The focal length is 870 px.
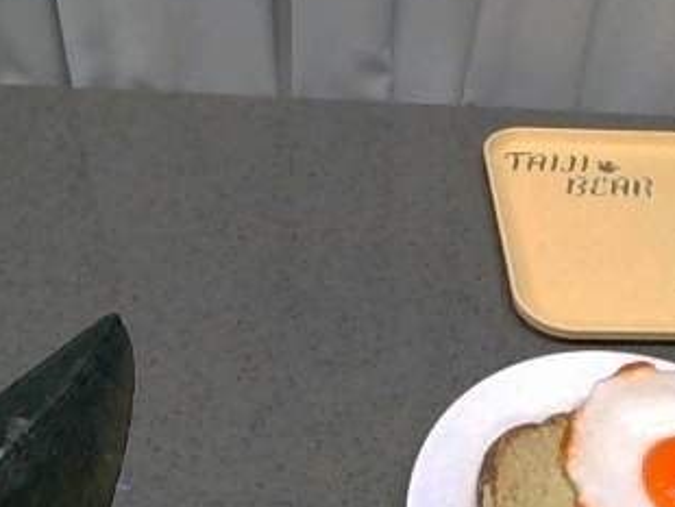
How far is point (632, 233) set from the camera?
584mm

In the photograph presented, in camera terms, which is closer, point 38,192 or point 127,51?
point 38,192

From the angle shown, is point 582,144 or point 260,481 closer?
point 260,481

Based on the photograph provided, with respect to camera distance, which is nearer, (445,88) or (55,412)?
(55,412)

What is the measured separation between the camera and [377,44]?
27.48 inches

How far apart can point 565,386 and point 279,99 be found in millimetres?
396

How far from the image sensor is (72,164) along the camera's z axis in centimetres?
64.7

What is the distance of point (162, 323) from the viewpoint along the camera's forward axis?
513 millimetres

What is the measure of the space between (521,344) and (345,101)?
311 mm

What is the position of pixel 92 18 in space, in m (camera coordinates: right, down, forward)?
(-0.197, -0.190, 0.707)

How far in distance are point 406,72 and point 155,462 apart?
403 millimetres

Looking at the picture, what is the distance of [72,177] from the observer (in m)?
0.63

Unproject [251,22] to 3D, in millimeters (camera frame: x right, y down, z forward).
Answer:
(-68, -186, 695)

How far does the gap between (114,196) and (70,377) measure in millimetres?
546

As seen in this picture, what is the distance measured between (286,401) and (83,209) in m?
0.23

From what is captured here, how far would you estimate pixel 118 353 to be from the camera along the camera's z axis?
0.315 feet

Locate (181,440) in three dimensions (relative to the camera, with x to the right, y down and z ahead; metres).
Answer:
(-0.076, 0.092, 0.444)

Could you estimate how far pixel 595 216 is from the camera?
599 mm

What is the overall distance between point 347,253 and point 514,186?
146 millimetres

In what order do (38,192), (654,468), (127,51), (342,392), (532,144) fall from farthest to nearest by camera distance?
(127,51), (532,144), (38,192), (342,392), (654,468)

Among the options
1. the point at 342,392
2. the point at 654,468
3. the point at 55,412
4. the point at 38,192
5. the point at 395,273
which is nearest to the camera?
the point at 55,412

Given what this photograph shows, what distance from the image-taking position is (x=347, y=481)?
0.42 metres

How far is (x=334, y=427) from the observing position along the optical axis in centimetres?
45.1
